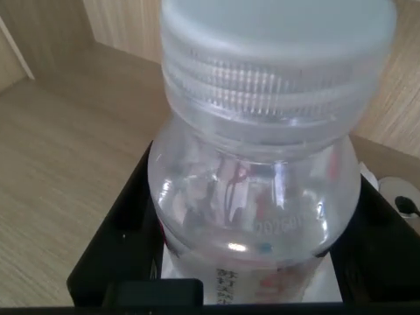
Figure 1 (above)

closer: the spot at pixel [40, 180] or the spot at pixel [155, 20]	The spot at pixel [40, 180]
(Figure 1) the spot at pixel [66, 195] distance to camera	336 mm
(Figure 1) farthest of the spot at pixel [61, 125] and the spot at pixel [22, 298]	The spot at pixel [61, 125]
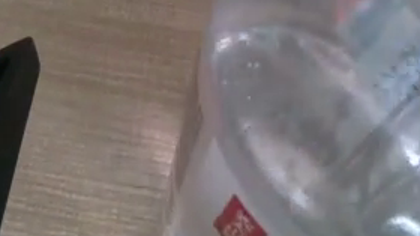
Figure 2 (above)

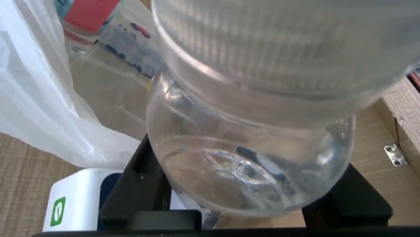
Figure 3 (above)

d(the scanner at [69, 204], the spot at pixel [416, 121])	298 mm
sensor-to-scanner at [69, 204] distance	147 mm
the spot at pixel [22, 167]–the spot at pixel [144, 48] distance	207 mm
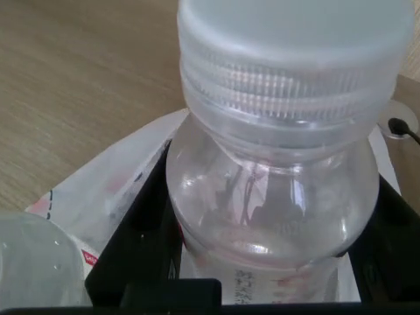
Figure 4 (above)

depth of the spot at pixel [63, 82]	335 mm
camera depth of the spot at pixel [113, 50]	359 mm
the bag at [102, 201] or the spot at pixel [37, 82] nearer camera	The bag at [102, 201]
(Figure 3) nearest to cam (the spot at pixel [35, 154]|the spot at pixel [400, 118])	The spot at pixel [35, 154]
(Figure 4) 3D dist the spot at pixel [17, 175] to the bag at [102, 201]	121 mm
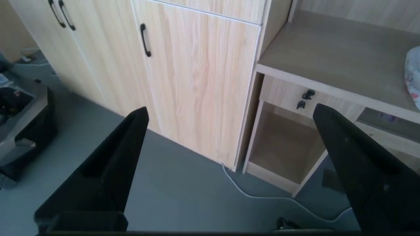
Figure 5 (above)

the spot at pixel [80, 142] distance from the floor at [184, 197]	691 mm
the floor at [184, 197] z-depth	1063 mm
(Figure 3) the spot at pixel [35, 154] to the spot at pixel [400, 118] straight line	332 mm
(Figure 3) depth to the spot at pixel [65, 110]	141 mm
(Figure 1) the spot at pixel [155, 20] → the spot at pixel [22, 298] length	388 mm
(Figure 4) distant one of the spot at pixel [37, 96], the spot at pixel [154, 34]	The spot at pixel [154, 34]
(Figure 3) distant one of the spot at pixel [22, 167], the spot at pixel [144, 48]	The spot at pixel [144, 48]
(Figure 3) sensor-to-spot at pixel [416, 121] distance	196 mm
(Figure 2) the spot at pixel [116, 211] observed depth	200 mm
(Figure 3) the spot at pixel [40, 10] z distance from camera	142 mm
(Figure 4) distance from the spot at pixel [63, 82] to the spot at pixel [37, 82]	29 mm
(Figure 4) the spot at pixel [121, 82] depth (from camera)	335 mm
